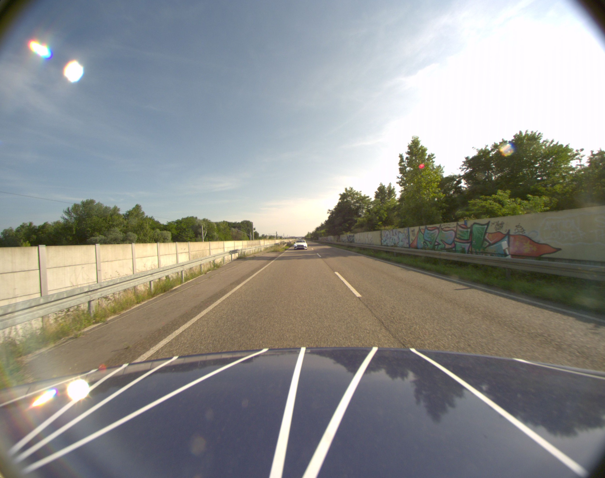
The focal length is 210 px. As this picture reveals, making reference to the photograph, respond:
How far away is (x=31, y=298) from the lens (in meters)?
8.89

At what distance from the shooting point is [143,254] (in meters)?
15.2

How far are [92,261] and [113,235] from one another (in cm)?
5828

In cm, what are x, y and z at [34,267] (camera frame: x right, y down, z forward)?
(-1145, 112, 903)

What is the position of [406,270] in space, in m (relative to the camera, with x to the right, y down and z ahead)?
(4.82, 1.36, 10.00)

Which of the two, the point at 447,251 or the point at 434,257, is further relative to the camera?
the point at 447,251

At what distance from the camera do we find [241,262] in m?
14.7

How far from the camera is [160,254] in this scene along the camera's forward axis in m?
17.0

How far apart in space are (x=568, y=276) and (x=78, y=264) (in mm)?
18524

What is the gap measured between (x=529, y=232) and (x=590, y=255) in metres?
1.82

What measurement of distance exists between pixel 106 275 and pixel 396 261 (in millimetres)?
16850

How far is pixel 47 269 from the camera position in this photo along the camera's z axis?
374 inches

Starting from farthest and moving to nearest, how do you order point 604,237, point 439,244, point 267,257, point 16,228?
point 16,228, point 267,257, point 439,244, point 604,237

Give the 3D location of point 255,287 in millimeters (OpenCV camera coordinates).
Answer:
(-1690, 1628, 7475)

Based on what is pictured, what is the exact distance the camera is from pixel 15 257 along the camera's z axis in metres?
8.49

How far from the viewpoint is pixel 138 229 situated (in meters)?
61.5

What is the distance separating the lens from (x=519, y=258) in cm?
838

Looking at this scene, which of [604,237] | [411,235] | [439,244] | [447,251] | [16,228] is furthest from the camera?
[16,228]

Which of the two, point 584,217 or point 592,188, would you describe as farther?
point 592,188

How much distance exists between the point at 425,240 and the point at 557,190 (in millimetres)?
15274

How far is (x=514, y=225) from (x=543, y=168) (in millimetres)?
25111

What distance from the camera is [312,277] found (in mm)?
9169
